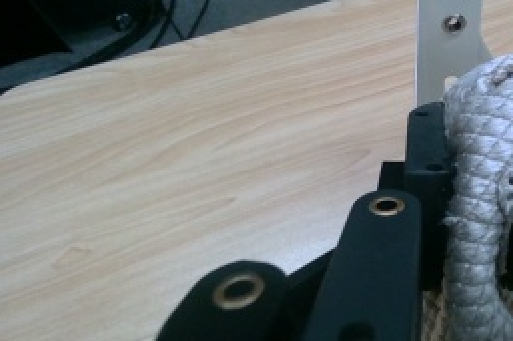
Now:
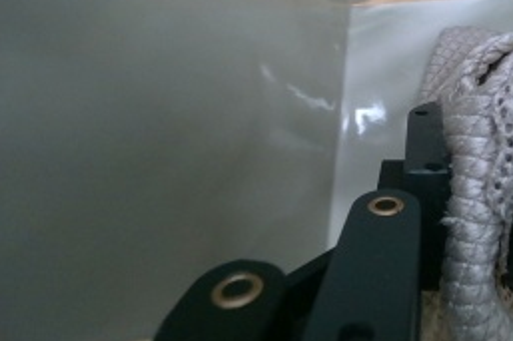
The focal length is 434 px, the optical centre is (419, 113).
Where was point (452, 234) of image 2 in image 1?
moved
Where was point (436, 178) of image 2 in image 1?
on the gripper
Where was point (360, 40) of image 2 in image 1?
hidden
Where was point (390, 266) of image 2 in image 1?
on the gripper
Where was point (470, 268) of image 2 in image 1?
moved
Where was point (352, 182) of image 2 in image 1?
hidden
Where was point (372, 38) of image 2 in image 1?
hidden
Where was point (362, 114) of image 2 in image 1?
hidden
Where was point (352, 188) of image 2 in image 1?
hidden
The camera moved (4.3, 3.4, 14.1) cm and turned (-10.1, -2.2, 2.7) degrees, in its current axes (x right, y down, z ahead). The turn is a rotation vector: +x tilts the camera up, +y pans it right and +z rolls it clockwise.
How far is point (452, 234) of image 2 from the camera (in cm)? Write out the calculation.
Match in image 1: it moved, so can't triangulate
Depth ≈ 8.0 cm
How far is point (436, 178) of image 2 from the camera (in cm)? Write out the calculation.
Match in image 1: it moves with the camera, so can't triangulate
Depth ≈ 7.9 cm
